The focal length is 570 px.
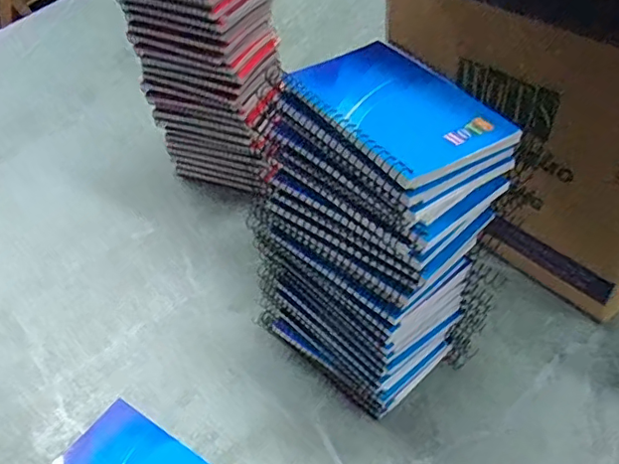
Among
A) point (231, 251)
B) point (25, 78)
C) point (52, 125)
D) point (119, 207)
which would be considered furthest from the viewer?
point (25, 78)

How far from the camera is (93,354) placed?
0.548 meters

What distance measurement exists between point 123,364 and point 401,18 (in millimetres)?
416

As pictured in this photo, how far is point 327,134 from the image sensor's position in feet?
1.105

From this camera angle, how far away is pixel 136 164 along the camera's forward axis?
0.752 metres

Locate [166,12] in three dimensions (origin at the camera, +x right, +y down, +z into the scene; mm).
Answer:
(-139, -214, 562)

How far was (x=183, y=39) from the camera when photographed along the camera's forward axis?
0.577 metres

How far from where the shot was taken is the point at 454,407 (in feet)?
1.581

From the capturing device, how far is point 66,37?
101.2 centimetres

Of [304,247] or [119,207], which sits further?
[119,207]

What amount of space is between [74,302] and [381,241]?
384mm

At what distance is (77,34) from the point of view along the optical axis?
1019 millimetres

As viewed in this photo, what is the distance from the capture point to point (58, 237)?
0.673 m

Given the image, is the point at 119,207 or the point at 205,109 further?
the point at 119,207

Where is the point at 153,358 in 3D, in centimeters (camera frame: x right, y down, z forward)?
(-14.9, 12.0, 54.2)

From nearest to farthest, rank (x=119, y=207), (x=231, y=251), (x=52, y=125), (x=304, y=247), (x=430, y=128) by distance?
(x=430, y=128) → (x=304, y=247) → (x=231, y=251) → (x=119, y=207) → (x=52, y=125)

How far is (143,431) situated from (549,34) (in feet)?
1.462

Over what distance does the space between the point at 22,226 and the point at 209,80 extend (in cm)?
30.1

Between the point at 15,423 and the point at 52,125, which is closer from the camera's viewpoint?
the point at 15,423

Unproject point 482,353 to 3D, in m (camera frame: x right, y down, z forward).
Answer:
(0.157, 0.110, 0.515)

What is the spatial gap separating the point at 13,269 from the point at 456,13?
53.0 cm

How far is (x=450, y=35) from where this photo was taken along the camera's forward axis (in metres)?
0.502

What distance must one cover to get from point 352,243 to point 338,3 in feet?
2.783
